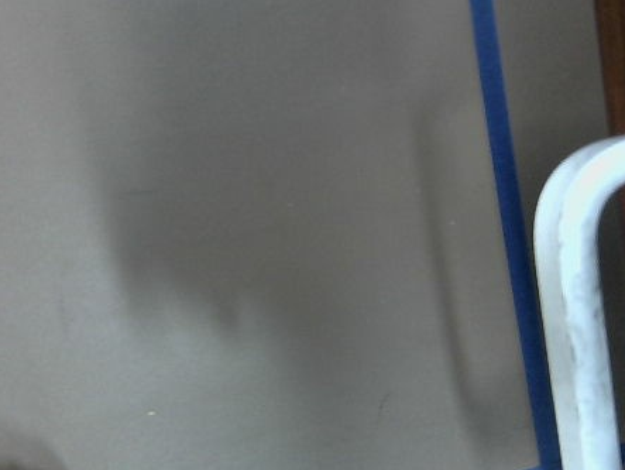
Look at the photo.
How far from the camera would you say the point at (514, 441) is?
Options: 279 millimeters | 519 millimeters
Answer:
279 millimeters
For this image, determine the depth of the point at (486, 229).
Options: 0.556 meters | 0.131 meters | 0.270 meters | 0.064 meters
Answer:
0.270 meters
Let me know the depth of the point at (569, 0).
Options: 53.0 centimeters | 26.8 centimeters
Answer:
26.8 centimeters
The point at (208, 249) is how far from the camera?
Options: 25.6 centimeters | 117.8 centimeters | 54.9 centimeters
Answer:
25.6 centimeters
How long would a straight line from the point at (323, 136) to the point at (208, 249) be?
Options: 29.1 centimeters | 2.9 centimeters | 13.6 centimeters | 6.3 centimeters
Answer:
6.3 centimeters
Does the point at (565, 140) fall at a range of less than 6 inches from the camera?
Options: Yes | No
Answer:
No
